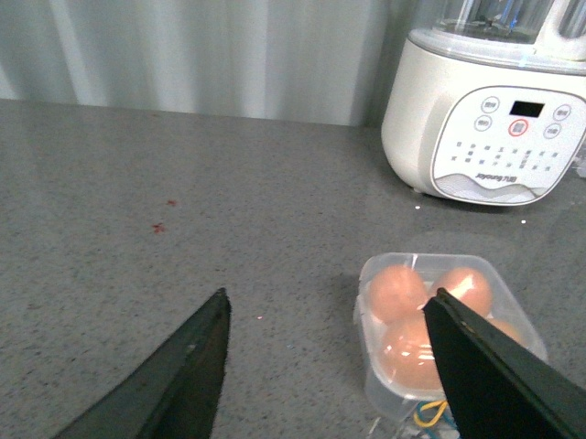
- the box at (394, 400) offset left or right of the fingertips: Right by 5.2 cm.
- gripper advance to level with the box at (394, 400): 5.8 cm.
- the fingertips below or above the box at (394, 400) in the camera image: Above.
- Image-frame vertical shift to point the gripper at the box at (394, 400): Down.
